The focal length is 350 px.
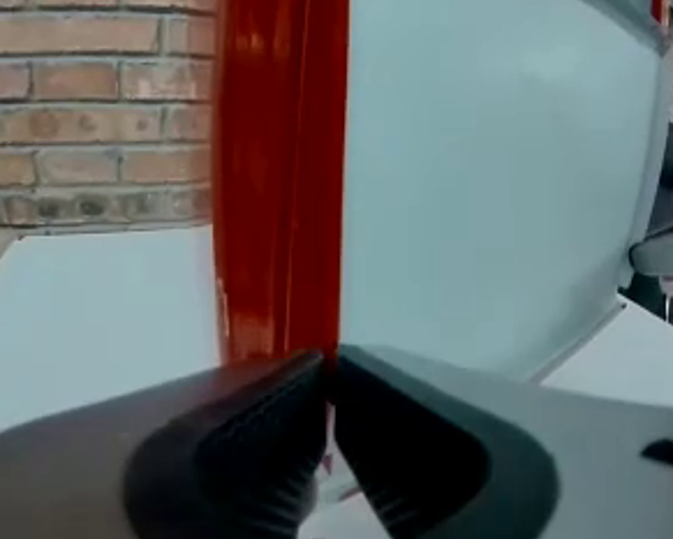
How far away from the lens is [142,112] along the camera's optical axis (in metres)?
0.394

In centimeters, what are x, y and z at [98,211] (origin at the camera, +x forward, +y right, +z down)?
(44.0, -34.0, -6.7)

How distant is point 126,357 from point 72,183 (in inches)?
9.64

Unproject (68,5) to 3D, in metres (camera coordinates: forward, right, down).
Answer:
(0.283, -0.339, -0.303)

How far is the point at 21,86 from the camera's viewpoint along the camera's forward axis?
31.1 cm

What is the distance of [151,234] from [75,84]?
0.237 metres

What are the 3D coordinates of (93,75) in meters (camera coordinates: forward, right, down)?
(0.343, -0.315, -0.231)

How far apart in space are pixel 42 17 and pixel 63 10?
0.029 meters

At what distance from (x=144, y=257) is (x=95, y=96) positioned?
23.2 cm

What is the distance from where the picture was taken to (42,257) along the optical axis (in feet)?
1.316

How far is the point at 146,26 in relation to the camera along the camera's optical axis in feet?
1.105

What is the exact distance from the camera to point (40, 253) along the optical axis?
0.403 m

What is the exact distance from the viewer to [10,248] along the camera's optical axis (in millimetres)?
389

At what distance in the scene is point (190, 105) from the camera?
1.362 ft

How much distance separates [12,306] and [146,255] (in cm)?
18.9

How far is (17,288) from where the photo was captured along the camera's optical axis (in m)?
0.362

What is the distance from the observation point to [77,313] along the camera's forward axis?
385mm

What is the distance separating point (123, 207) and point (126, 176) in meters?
0.046
